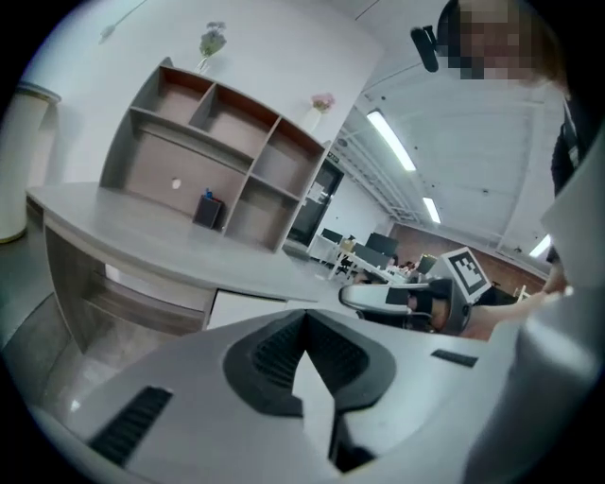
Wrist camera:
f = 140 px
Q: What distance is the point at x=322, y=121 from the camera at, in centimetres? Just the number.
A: 61.6
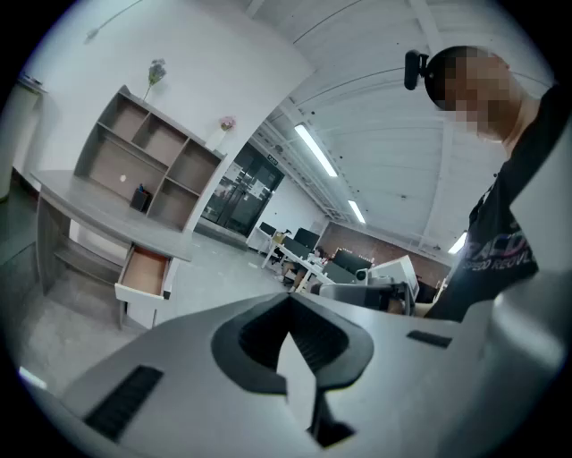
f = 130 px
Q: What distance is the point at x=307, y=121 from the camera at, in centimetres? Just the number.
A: 180.7
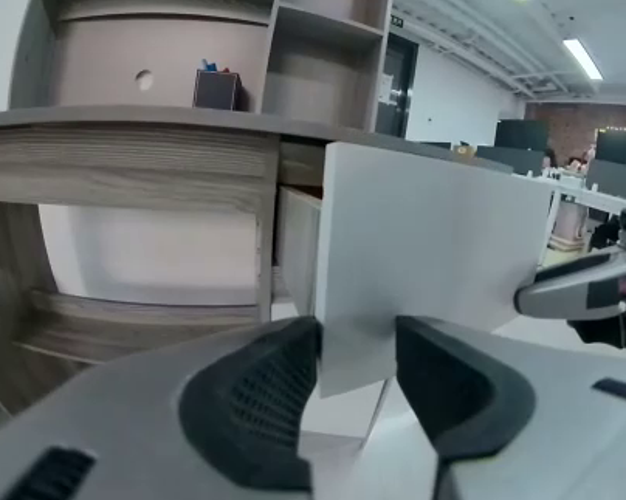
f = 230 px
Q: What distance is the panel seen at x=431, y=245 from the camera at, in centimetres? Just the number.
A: 9.2
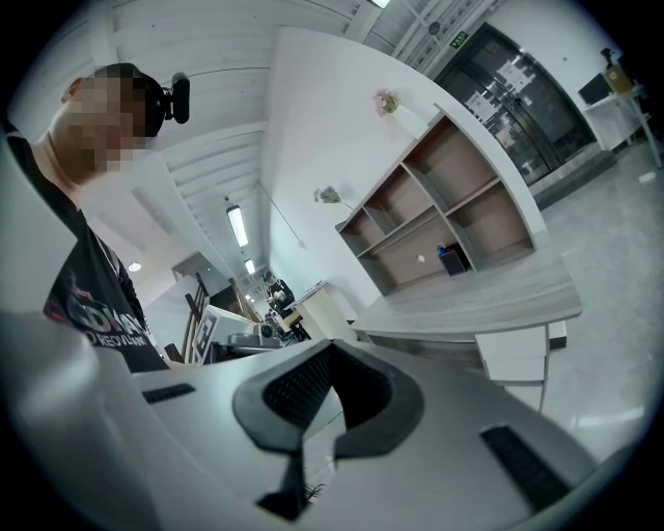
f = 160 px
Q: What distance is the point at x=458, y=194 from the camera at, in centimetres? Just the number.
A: 48.8
